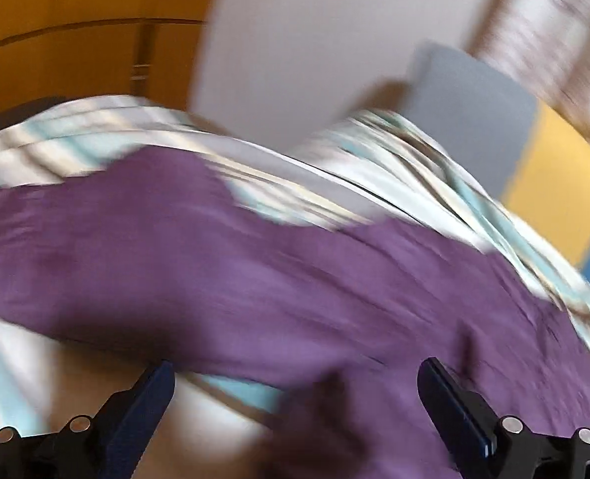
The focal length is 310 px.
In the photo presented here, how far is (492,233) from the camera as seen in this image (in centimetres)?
60.6

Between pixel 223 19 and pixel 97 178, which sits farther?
pixel 223 19

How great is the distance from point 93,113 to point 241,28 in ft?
3.59

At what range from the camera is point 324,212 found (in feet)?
1.00

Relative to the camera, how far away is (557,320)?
0.903 ft

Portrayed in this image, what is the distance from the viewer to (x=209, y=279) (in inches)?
5.79

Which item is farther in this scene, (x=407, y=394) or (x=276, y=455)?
(x=407, y=394)

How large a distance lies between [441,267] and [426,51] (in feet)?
2.59

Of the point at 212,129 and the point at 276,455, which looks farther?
the point at 212,129

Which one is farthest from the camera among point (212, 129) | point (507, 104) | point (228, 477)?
point (507, 104)

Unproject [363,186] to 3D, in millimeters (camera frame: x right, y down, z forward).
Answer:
(96, -76, 424)

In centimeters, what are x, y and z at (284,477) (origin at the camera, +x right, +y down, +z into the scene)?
(-0.5, 10.2, 10.3)

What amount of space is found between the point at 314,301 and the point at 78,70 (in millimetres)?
1108

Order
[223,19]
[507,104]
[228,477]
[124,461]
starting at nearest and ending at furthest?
1. [124,461]
2. [228,477]
3. [507,104]
4. [223,19]

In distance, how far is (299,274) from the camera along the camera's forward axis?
0.17 m

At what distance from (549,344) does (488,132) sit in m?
0.67

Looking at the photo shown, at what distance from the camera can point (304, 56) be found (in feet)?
3.64

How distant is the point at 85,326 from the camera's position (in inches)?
5.12

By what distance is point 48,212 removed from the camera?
17.9cm

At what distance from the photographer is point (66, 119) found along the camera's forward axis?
33.3 cm

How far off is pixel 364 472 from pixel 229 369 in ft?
0.27

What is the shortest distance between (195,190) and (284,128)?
1221mm

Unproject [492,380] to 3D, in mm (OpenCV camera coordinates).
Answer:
(154, 104, 182)
